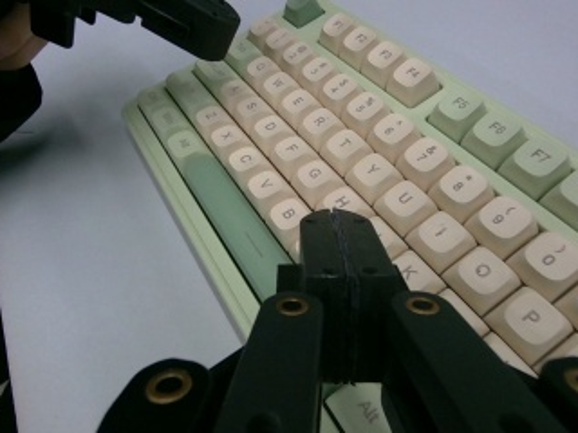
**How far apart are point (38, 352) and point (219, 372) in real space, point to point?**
~6.1 inches

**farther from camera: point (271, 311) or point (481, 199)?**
point (481, 199)

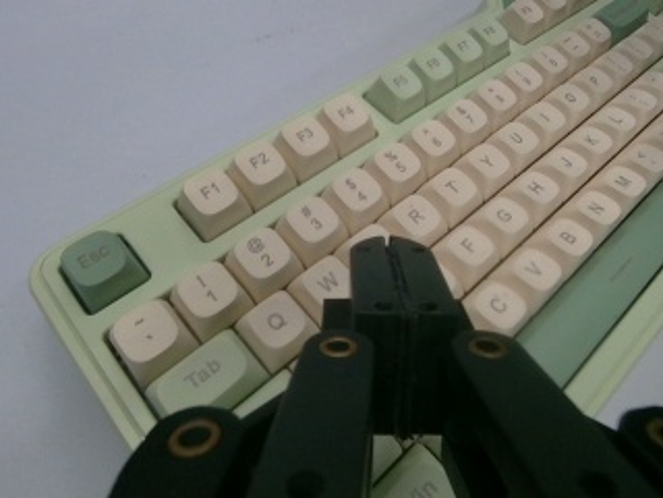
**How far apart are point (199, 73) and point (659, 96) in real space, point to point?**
~8.4 inches

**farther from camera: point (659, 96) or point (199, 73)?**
point (199, 73)

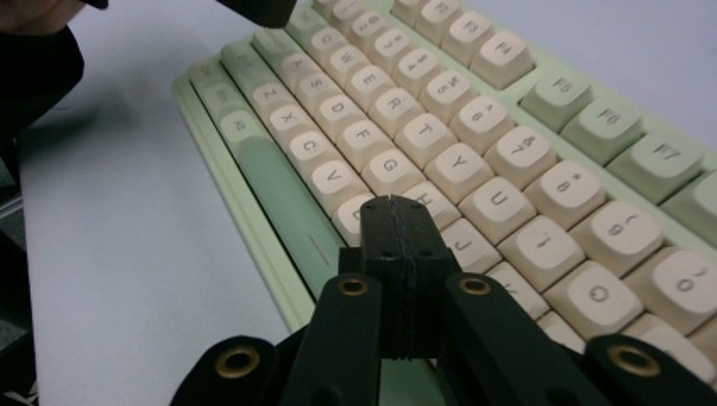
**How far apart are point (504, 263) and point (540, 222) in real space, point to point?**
~0.6 inches

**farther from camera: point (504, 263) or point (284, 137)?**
point (284, 137)

